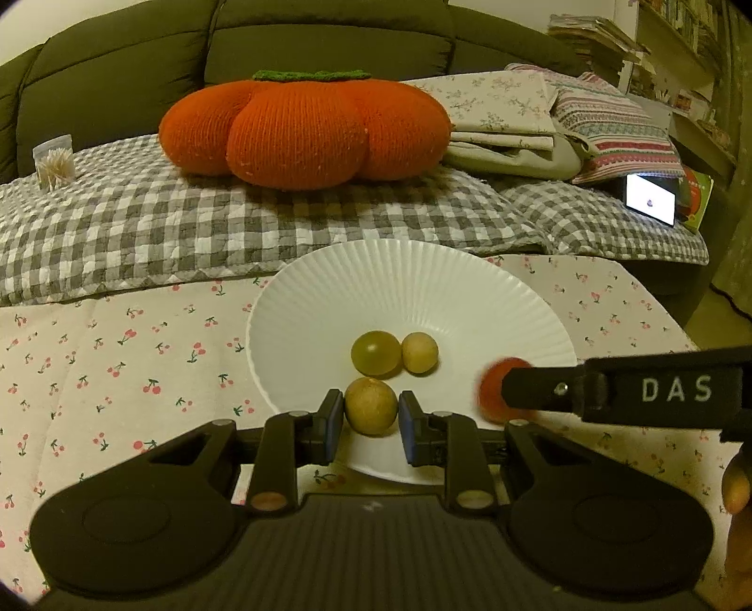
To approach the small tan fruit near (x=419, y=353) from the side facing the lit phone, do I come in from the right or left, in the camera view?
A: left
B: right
B
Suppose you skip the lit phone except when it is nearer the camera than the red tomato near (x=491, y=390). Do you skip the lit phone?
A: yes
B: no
A
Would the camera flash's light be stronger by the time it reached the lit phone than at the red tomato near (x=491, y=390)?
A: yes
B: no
B
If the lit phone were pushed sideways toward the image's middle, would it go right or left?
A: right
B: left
B
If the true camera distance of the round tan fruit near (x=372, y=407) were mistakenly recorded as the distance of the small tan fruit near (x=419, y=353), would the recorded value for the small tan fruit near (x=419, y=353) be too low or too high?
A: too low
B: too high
A
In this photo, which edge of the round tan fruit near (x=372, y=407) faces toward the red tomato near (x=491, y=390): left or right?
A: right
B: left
A
